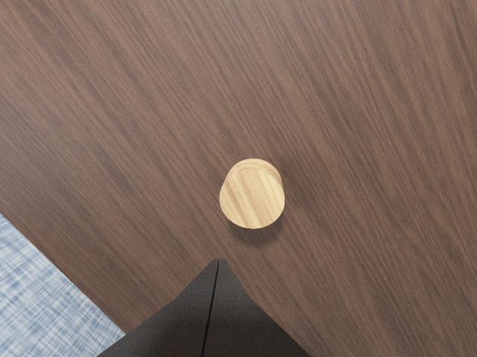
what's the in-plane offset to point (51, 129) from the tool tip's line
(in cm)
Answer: Left by 13 centimeters, up by 6 centimeters.
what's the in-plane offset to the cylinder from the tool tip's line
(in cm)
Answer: Right by 2 centimeters, up by 2 centimeters.
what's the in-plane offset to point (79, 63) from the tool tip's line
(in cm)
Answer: Left by 10 centimeters, up by 10 centimeters.
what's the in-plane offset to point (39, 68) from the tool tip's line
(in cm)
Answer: Left by 13 centimeters, up by 10 centimeters.
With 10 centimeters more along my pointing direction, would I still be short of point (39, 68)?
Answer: Nope.
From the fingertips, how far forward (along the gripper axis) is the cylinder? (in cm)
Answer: 4 centimeters.
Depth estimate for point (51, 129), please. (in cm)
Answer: 17 centimeters.
